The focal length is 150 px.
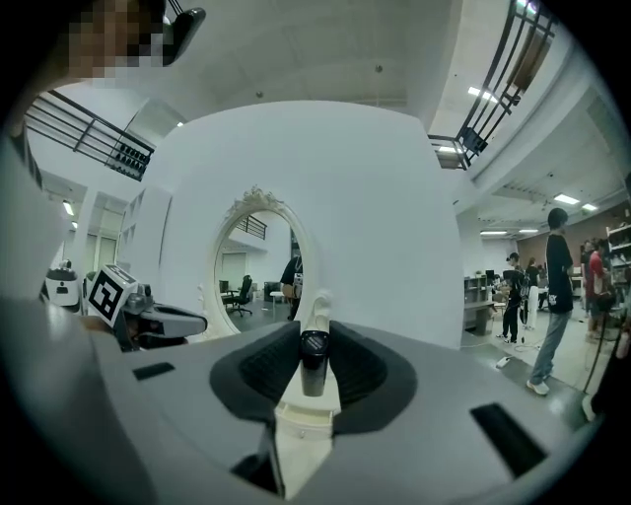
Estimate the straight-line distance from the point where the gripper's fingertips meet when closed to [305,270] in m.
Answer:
0.41

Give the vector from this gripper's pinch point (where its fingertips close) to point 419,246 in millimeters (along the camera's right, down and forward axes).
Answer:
(382, -68, 359)

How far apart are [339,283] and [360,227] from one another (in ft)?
0.69

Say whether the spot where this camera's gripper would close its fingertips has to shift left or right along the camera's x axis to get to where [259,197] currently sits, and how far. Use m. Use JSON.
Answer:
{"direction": "left", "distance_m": 0.220}

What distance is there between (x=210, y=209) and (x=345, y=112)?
2.980 feet

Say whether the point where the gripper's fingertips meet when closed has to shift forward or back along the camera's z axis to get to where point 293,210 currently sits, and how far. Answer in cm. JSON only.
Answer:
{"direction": "forward", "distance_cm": 45.6}

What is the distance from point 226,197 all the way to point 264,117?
1.988 feet

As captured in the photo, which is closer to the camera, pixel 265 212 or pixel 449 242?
pixel 449 242

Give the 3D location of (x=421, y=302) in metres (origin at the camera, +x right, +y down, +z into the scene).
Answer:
(0.371, 0.180, 0.434)

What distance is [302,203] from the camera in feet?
1.86

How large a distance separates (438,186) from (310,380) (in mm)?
742

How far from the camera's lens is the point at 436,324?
1.339 ft

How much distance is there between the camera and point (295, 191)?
582 millimetres

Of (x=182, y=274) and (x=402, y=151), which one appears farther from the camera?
(x=182, y=274)

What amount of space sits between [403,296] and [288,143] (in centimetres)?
84.0

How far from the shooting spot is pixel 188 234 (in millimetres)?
728

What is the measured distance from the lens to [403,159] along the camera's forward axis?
52.6 cm

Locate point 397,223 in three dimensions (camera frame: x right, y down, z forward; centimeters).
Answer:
(30.2, -9.8, 49.2)

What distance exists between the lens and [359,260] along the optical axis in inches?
19.53

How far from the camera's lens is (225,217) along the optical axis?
61.8cm

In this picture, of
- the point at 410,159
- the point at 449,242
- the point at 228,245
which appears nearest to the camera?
the point at 449,242

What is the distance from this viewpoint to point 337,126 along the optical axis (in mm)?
615

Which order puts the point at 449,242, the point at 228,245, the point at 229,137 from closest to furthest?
the point at 449,242
the point at 228,245
the point at 229,137

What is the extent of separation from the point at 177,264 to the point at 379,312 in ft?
3.57

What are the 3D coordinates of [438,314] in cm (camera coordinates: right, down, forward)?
(43.9, 22.6, 41.3)

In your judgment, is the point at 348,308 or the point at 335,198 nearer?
the point at 348,308

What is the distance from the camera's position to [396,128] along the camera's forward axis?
0.56m
